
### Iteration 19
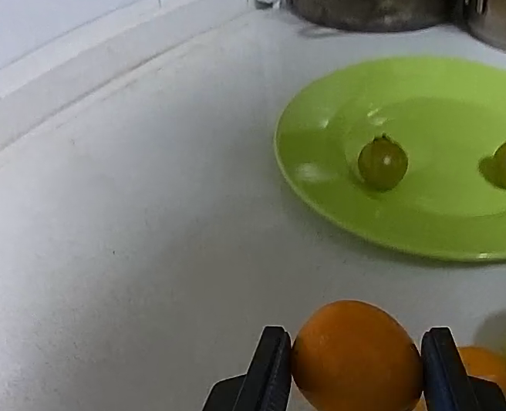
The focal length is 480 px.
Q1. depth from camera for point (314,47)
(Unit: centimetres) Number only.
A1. 44.9

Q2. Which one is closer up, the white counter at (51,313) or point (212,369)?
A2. point (212,369)

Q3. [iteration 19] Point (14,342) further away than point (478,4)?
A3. No


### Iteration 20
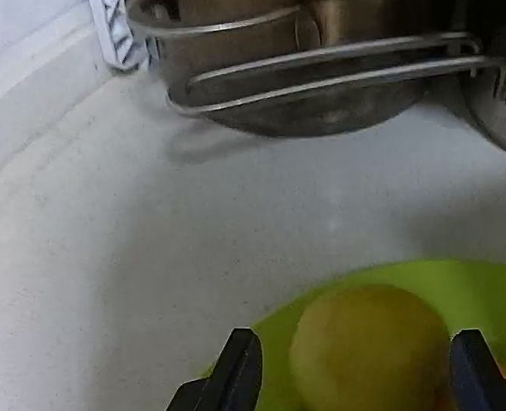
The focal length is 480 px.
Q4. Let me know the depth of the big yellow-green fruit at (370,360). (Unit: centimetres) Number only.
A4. 13.2

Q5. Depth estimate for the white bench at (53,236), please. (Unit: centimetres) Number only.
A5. 24.3


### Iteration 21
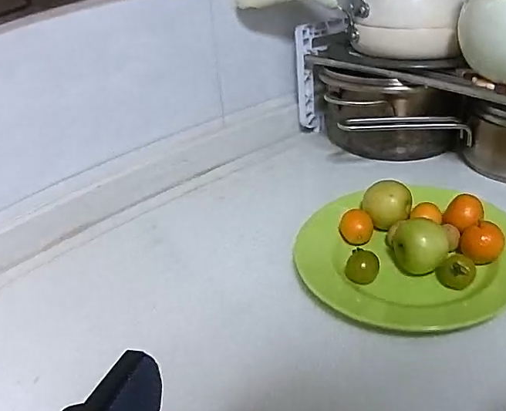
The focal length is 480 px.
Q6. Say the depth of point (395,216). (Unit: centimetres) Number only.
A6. 44.1

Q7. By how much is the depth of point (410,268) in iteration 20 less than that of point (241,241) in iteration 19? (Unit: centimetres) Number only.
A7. 8.4

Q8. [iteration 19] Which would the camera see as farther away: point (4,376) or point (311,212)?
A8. point (311,212)

